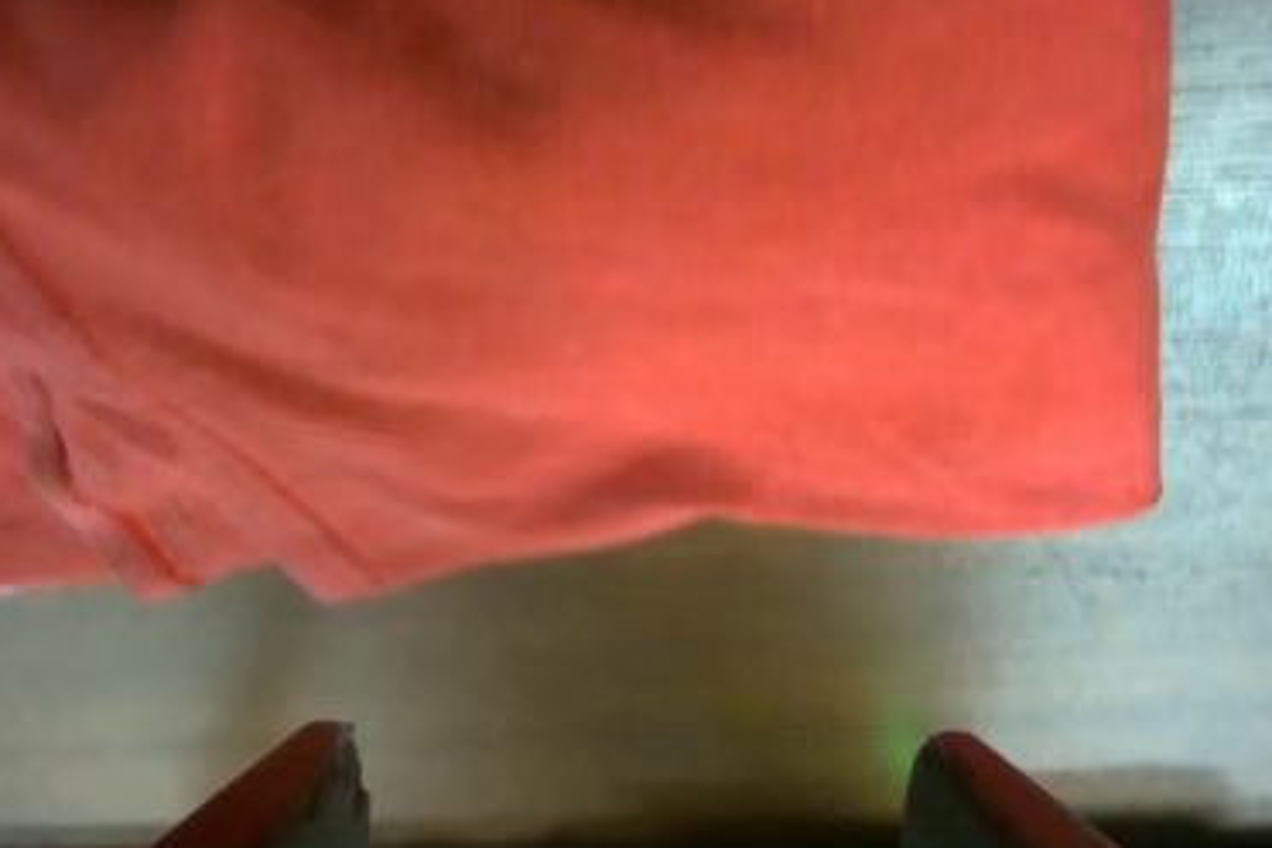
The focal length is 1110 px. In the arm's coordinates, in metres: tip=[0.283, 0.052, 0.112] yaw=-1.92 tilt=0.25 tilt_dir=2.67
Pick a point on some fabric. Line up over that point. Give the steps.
Fabric: pixel (473, 159)
Where the gripper would land: (654, 269)
Gap right in the image ≈ -0.024 m
Gap up in the image ≈ 0.017 m
Image right, in the arm's axes = (cos(yaw), sin(yaw)) = (cos(-1.92), sin(-1.92)) = (-0.342, -0.940)
Image up, in the arm's axes = (-sin(yaw), cos(yaw)) = (0.940, -0.342)
Move = gap right · image right + gap up · image up = -0.024 · (-0.342, -0.940) + 0.017 · (0.940, -0.342) = (0.024, 0.017) m
Goal = tip + move = (0.283, 0.052) + (0.024, 0.017) = (0.307, 0.069) m
Length of the move = √(0.024² + 0.017²) = 0.029 m
Lined up already (within 0.02 m)? 0.029 ≥ 0.02, so no
